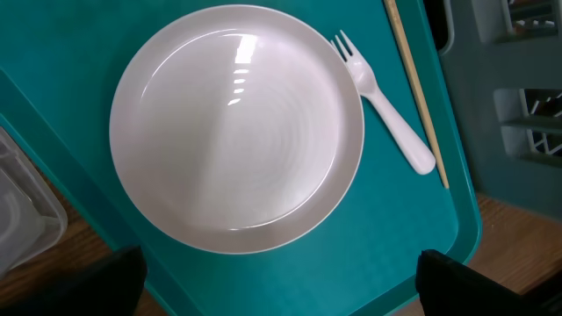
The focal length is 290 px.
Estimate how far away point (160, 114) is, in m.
0.206
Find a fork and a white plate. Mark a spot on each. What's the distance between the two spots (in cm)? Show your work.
Fork: pixel (416, 152), depth ≈ 26.1 cm
White plate: pixel (237, 122), depth ≈ 22.3 cm
Gap in the image plane ≈ 16.0 cm
Depth gap = 26.1 − 22.3 = 3.8 cm
Distance = √(gap in the image plane² + depth gap²) = √(16.0² + 3.8²) = 16.4 cm
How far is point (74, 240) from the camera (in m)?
0.225
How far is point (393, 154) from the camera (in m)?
0.265
